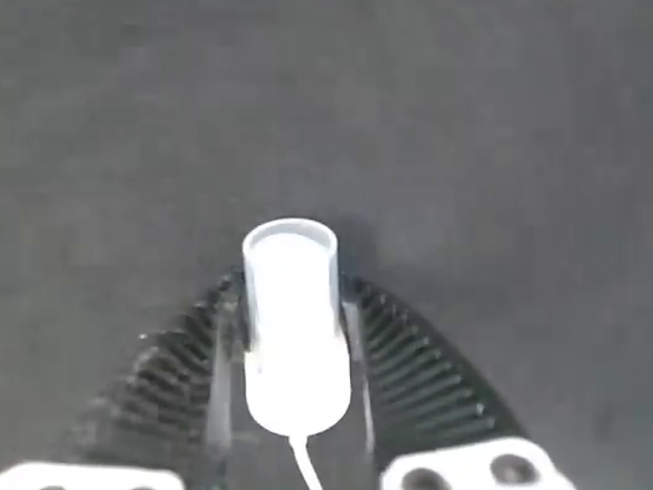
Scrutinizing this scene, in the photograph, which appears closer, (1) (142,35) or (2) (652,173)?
(1) (142,35)

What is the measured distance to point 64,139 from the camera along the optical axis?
0.349 feet

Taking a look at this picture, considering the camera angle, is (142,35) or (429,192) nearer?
(142,35)

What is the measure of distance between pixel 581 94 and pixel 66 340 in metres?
0.12

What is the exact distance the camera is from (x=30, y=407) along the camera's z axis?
0.442 feet

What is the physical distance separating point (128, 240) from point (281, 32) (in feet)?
0.17

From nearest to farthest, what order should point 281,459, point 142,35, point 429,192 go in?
point 142,35 < point 429,192 < point 281,459

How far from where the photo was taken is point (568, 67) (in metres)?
0.11

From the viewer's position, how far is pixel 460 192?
0.12 m

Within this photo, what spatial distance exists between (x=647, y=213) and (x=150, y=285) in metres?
0.12

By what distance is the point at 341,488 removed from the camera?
164mm

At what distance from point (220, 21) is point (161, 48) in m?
0.01

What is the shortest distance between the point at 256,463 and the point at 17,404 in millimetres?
61

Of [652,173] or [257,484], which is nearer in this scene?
[652,173]

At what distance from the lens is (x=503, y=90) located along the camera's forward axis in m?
0.11

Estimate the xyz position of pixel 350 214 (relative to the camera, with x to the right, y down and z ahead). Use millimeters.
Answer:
(5, -7, 123)

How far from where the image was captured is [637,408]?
0.17 m

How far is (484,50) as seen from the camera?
0.359 ft

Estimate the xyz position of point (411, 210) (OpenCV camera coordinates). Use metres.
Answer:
(0.019, -0.008, 0.125)

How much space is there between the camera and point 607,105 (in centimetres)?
11.9

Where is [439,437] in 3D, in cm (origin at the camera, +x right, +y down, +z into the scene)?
(1.7, 2.8, 8.4)

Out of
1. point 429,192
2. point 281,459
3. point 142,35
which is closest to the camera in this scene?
point 142,35
